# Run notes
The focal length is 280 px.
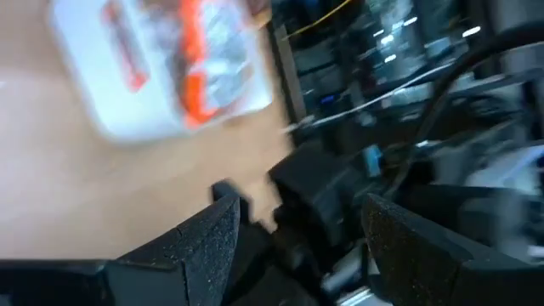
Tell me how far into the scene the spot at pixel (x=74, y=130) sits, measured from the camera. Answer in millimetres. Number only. 198
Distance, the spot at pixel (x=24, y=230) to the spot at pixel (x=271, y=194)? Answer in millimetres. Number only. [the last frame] 370
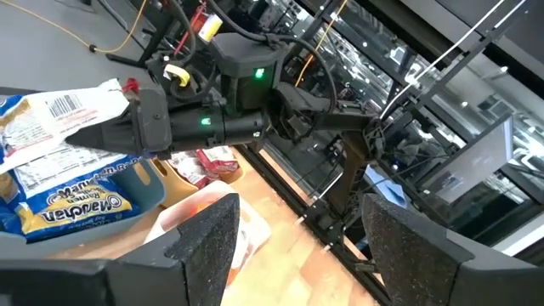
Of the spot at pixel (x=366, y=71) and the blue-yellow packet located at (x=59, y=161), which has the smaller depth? blue-yellow packet located at (x=59, y=161)
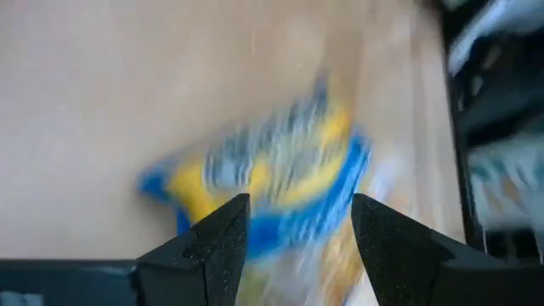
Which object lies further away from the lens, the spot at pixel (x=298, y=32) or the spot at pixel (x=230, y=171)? spot at pixel (x=298, y=32)
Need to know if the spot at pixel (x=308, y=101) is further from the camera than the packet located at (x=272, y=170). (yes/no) yes
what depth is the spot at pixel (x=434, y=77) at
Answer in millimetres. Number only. 342
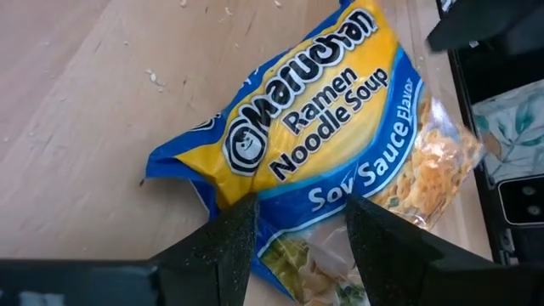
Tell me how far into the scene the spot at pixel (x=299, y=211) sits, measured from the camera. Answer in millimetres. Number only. 102
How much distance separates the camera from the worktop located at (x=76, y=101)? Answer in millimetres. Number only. 70
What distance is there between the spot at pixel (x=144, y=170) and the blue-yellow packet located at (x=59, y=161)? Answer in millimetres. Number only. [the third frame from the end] 146
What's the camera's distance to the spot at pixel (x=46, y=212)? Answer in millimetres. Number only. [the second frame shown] 277
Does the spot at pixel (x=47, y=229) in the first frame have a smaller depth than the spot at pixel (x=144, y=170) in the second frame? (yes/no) yes
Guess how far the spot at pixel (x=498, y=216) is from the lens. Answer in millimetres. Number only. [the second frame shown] 2927
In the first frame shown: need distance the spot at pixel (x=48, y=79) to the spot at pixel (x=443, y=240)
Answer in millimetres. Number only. 244
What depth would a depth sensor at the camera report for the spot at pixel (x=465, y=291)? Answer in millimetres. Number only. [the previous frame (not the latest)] 50
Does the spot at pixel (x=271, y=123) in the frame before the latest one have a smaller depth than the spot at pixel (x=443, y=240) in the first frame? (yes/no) no
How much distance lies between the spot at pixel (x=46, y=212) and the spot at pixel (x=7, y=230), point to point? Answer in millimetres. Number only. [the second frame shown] 31
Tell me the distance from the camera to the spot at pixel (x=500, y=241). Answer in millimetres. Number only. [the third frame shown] 293
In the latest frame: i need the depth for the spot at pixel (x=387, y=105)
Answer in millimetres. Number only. 115
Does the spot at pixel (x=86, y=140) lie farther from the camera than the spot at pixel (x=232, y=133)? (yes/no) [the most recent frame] no
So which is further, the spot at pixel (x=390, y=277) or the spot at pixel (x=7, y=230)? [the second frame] spot at pixel (x=7, y=230)
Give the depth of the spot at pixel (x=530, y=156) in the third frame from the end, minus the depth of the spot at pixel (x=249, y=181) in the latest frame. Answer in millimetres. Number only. 2695
